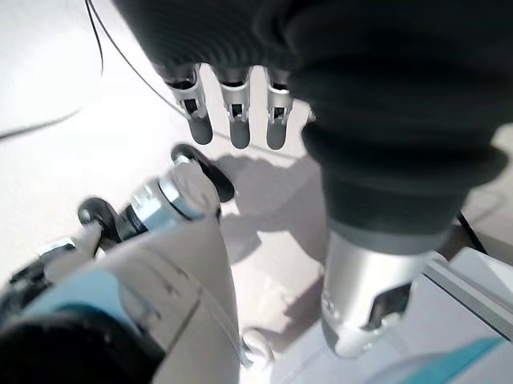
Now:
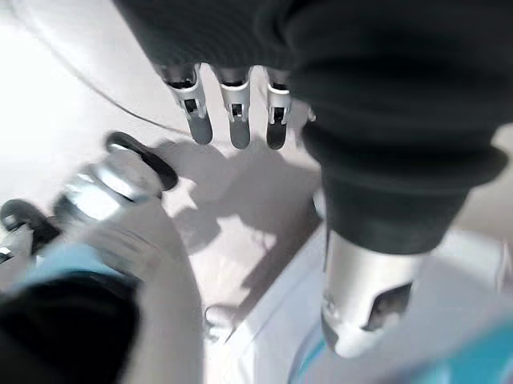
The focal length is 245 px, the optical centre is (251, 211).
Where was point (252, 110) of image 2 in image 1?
hidden
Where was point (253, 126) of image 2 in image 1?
hidden
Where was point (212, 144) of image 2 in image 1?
[271, 160]
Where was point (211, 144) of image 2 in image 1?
[270, 160]
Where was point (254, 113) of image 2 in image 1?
hidden
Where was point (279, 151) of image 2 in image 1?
hidden
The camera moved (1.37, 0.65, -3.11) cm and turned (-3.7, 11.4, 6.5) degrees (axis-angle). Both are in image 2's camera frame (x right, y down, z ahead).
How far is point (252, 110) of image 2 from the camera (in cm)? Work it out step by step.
Same point in image 1: hidden, so can't triangulate
Depth by eye ~ 65.6 cm
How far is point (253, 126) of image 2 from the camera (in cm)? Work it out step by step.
Same point in image 1: hidden, so can't triangulate
Depth by eye ~ 67.0 cm
